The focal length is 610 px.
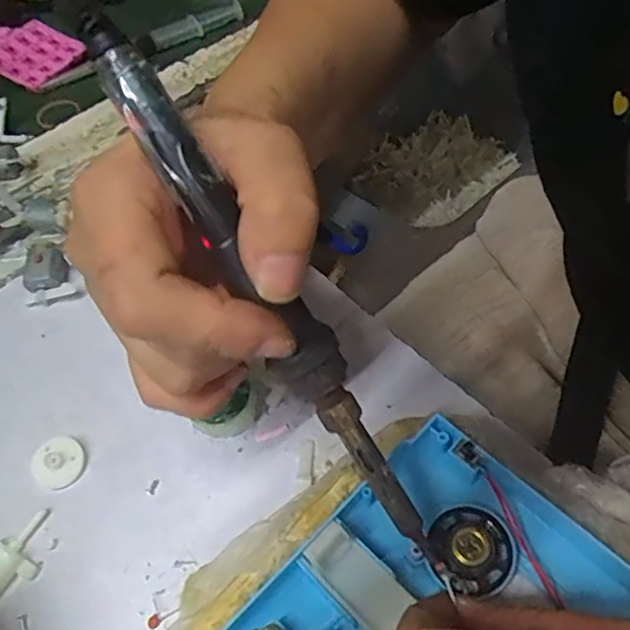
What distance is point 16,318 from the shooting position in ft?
1.093

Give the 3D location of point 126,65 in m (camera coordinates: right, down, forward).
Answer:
(-0.052, -0.069, 0.169)

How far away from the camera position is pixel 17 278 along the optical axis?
0.350 metres

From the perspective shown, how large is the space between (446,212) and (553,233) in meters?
0.614

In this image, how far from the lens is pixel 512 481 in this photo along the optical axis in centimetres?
21.7

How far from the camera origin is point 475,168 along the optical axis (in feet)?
3.501

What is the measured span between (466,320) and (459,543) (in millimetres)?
193

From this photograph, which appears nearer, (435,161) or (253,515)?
(253,515)

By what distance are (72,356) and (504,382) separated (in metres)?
0.238

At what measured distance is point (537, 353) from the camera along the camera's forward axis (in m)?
0.363

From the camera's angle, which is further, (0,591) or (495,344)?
(495,344)

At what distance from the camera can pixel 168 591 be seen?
0.246m

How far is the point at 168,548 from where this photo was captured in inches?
10.06

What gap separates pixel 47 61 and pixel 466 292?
0.353 metres

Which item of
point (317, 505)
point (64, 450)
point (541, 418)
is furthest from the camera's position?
point (541, 418)

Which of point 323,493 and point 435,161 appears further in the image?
point 435,161

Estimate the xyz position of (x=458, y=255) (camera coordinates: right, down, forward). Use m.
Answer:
(0.104, -0.044, 0.444)

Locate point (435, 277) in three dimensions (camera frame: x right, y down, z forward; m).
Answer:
(0.085, -0.026, 0.428)

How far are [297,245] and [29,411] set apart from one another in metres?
0.198

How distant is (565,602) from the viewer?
20.0cm

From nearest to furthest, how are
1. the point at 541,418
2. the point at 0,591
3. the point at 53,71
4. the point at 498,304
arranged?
the point at 0,591 < the point at 541,418 < the point at 498,304 < the point at 53,71

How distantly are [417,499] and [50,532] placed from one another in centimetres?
15.8

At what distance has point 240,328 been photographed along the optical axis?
0.166 meters
